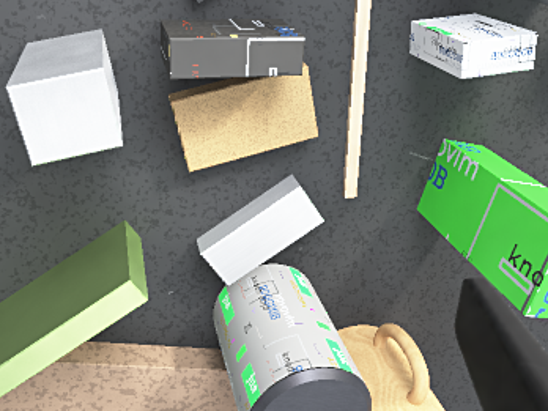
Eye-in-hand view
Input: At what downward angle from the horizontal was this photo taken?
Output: About 58°.
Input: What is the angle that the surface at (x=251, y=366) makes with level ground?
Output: About 90°.
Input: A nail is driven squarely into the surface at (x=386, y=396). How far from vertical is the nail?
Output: About 90°.
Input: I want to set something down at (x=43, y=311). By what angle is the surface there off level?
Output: About 90°.
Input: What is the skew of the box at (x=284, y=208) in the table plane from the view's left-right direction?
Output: About 31°.
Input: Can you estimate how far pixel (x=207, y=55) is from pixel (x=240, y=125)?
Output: About 0.066 m.
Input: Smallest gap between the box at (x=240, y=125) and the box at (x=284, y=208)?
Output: About 0.028 m.
